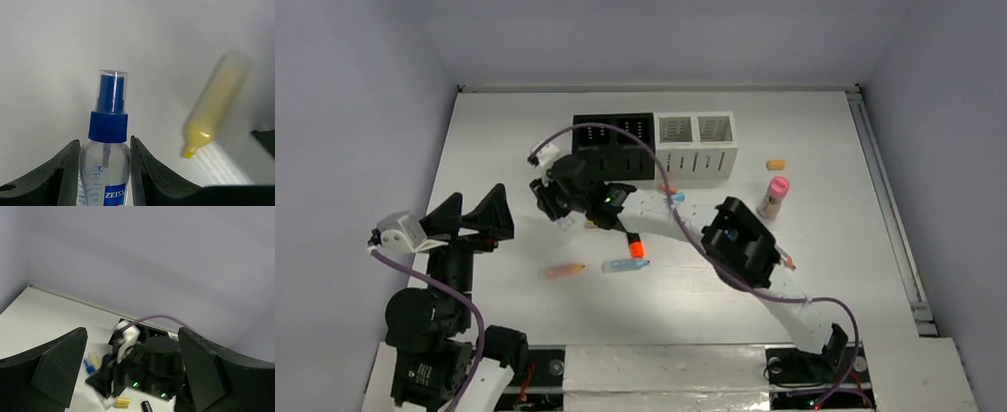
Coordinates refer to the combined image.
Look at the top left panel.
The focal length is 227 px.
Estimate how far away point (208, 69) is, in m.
0.214
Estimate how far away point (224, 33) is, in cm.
21.9
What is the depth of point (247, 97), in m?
0.206
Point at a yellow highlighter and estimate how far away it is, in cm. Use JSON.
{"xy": [214, 104], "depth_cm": 20.1}
